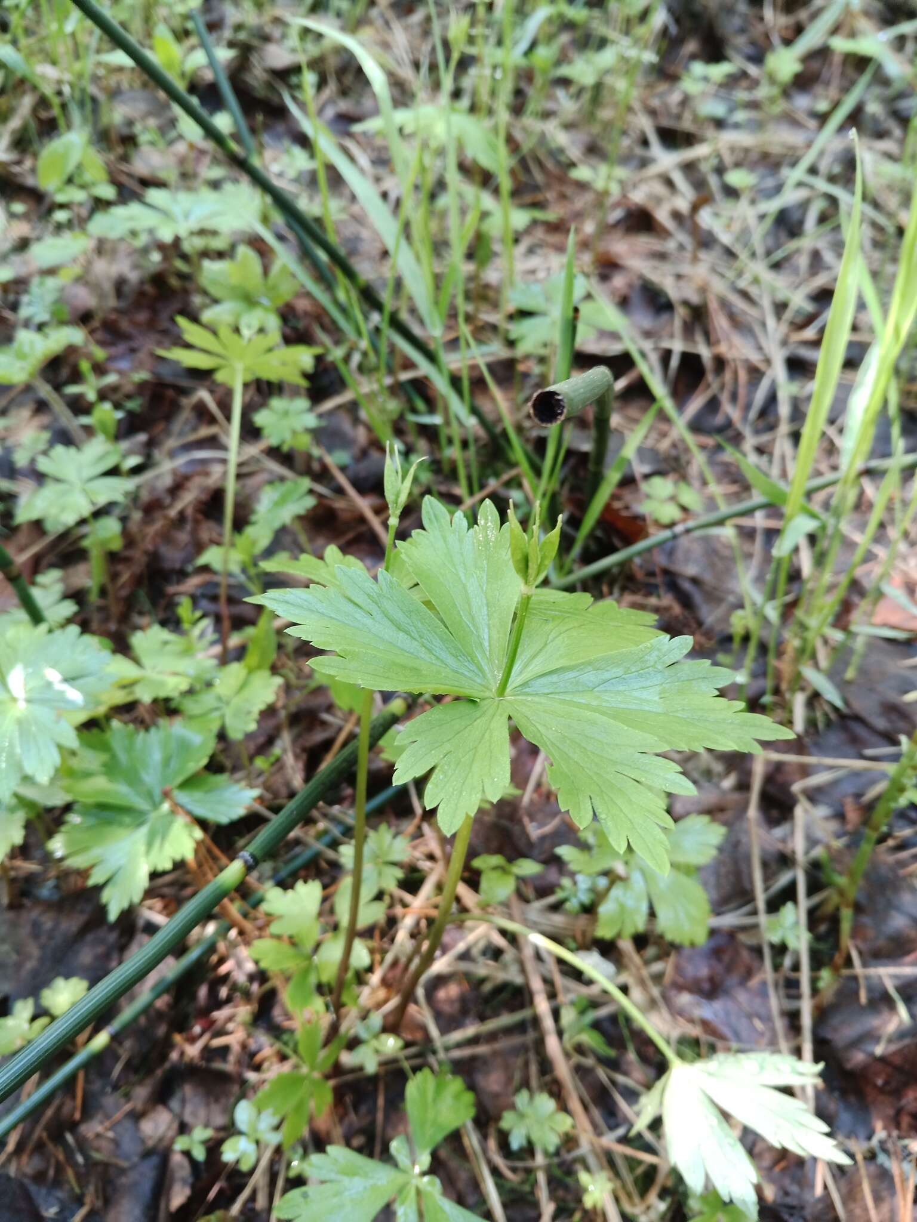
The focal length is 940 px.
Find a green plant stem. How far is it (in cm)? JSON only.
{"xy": [356, 848], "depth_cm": 24.6}
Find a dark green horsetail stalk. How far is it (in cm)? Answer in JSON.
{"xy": [574, 406], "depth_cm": 22.2}
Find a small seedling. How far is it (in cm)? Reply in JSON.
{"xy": [249, 1134], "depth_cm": 27.0}
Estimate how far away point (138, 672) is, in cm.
31.1
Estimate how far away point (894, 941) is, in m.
0.309
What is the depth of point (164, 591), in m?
0.381
